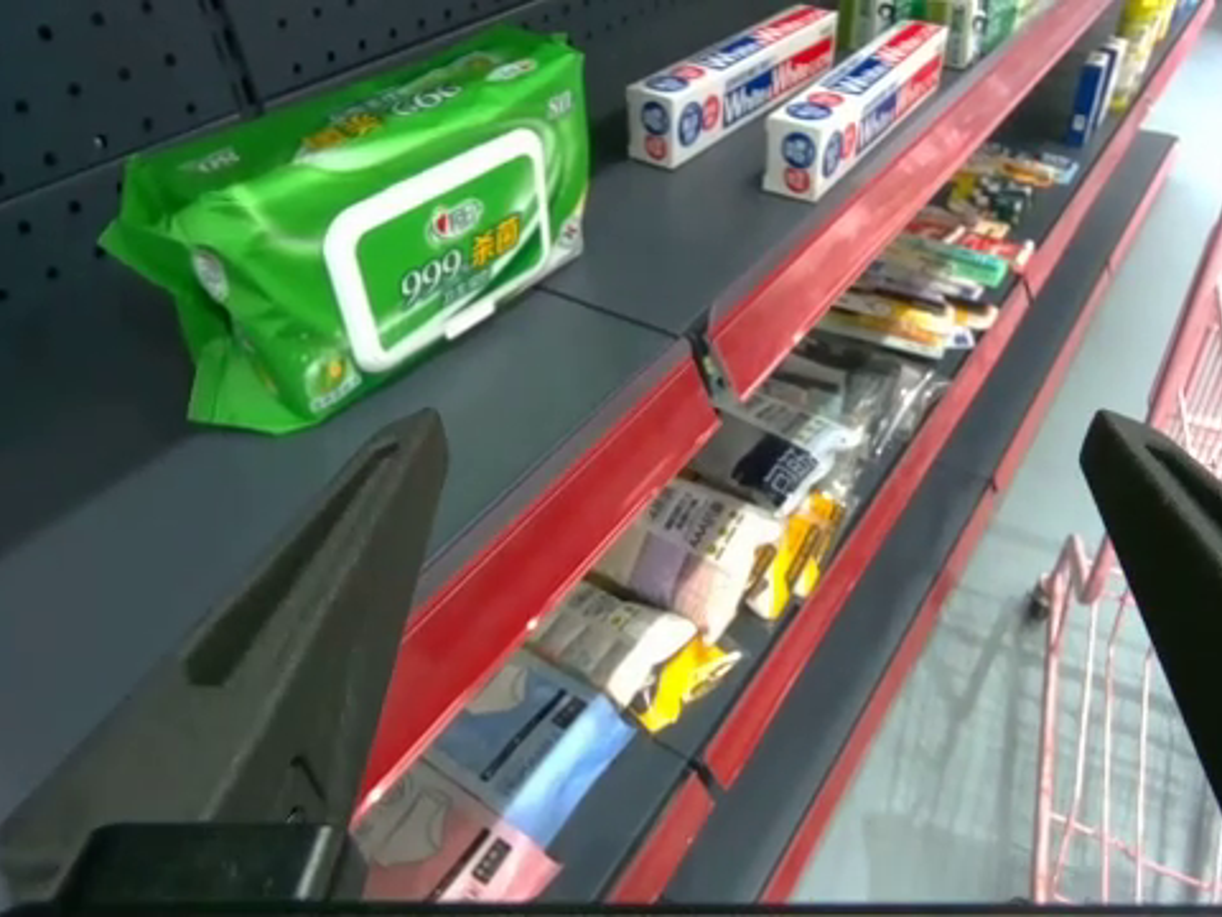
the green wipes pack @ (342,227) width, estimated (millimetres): 108
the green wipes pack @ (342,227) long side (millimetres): 185
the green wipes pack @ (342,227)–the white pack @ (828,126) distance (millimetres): 268
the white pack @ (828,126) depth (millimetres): 452
